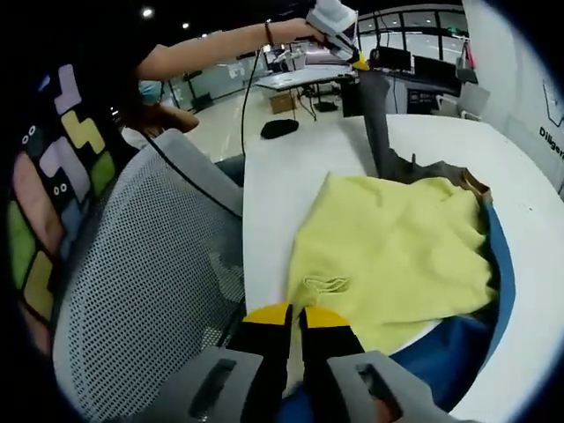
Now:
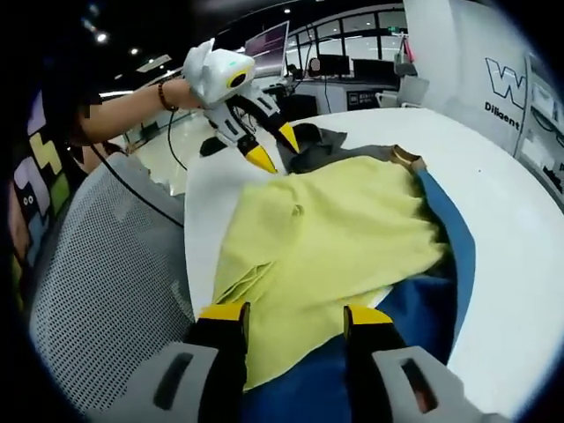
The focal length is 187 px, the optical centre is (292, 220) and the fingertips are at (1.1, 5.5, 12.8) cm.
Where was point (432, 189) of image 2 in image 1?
[495, 229]
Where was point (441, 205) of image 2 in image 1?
[499, 248]
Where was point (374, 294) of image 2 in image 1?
[425, 324]
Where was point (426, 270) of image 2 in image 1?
[473, 312]
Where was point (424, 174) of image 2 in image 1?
[490, 210]
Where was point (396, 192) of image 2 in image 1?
[464, 222]
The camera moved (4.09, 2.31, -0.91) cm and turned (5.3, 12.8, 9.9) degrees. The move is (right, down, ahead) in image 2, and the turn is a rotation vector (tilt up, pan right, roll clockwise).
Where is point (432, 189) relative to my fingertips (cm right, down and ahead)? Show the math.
Match in image 1: (495, 229)
Lens distortion: too large to triangulate
Depth ~ 19.3 cm
Right of the camera ~ 18.4 cm
Down from the camera ~ -4.0 cm
From the fingertips = (right, down, depth) - fingertips = (18.4, -4.0, 19.3) - (1.1, 5.5, 12.8) = (17.3, -9.5, 6.5) cm
Between the fingers? no
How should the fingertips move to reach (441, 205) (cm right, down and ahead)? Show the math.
Match in image 1: (499, 248)
Lens distortion: noticeable, but triangulation still works here
Without the rotation = (499, 248) rotated by (-5.3, -12.8, -9.9) degrees = (427, 232)
Parallax in y = 232 - 205 = 27 px
Pixels from centre = 232 - 220 = 12 px
Depth = (focal length * move down - pixels from centre * move ahead) / parallax = (187 * 2.31 - 12 * (-0.91)) / 27 = (431.97 - (-10.92)) / 27 = 442.89 / 27 = 16.4 cm
Right of the camera ~ 17.1 cm
Down from the camera ~ -1.7 cm
From the fingertips = (right, down, depth) - fingertips = (17.1, -1.7, 16.4) - (1.1, 5.5, 12.8) = (16.0, -7.2, 3.6) cm
Between the fingers? no
